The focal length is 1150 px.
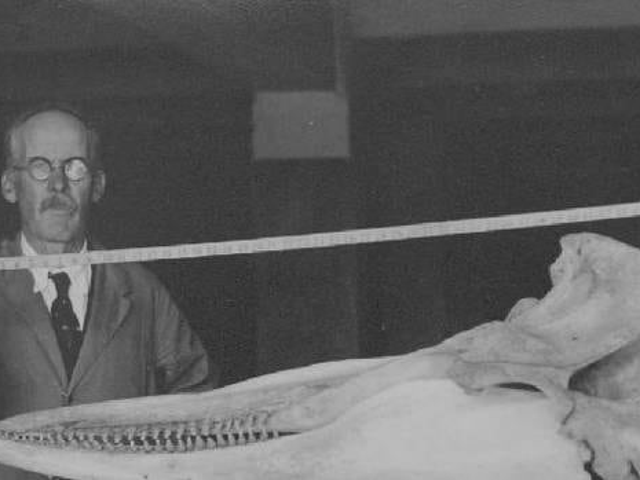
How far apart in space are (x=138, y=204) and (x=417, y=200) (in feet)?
1.99

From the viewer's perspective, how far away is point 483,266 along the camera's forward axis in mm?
2478

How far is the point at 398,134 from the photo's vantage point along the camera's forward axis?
2.48 metres

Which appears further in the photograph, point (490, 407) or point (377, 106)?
point (377, 106)

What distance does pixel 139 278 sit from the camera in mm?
2468

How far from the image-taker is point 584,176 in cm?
249

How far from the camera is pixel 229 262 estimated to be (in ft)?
8.12

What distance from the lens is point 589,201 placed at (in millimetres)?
2488

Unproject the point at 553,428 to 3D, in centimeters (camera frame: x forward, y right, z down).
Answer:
(195, 40, 32)

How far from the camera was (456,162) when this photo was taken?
2.49 meters

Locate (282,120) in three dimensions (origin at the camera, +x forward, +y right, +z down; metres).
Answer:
(2.48, -0.08, -0.26)

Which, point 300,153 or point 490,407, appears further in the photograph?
point 300,153

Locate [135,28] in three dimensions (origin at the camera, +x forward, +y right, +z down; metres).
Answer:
(2.51, -0.41, -0.47)

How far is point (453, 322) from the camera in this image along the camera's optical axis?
2.47 meters

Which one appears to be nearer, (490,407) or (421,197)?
(490,407)

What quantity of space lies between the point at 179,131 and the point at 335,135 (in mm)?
338

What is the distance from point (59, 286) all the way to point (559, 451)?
3.71 feet

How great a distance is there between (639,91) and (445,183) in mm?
468

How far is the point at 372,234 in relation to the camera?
2.47 metres

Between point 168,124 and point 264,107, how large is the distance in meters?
0.21

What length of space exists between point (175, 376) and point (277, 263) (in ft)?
1.09
